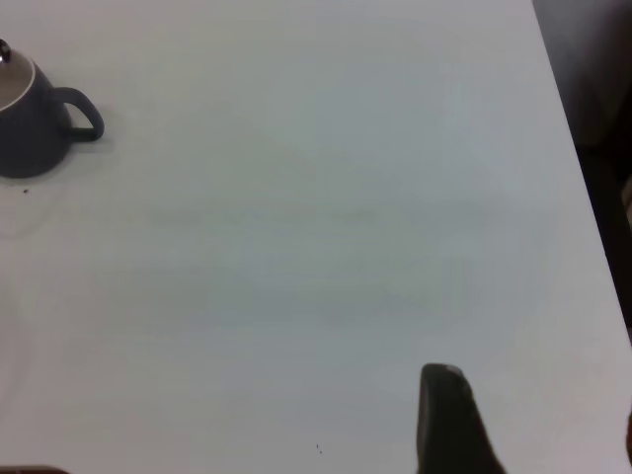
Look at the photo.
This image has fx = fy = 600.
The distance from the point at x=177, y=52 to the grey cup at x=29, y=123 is 0.190 metres.
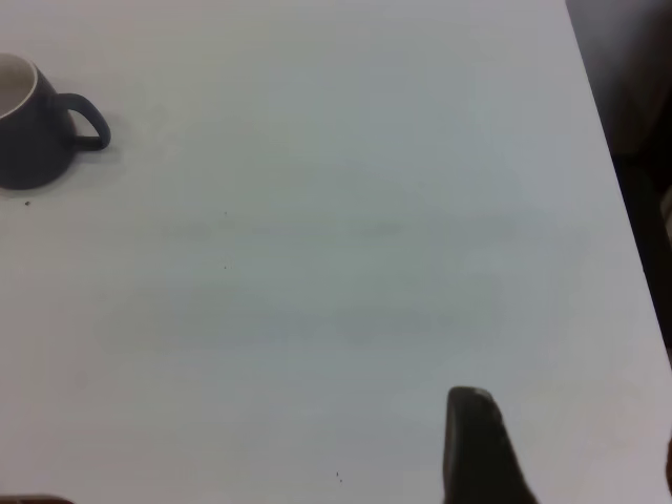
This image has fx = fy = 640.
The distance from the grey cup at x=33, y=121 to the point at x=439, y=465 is 0.395 metres.
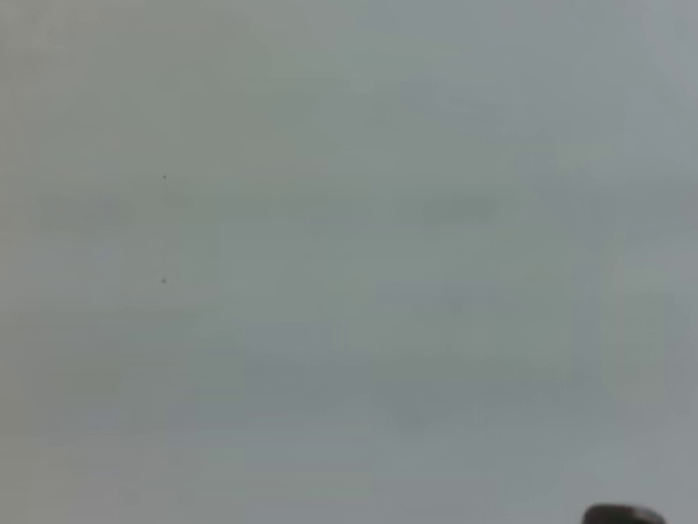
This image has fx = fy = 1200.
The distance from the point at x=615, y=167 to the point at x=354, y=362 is 0.154 metres.
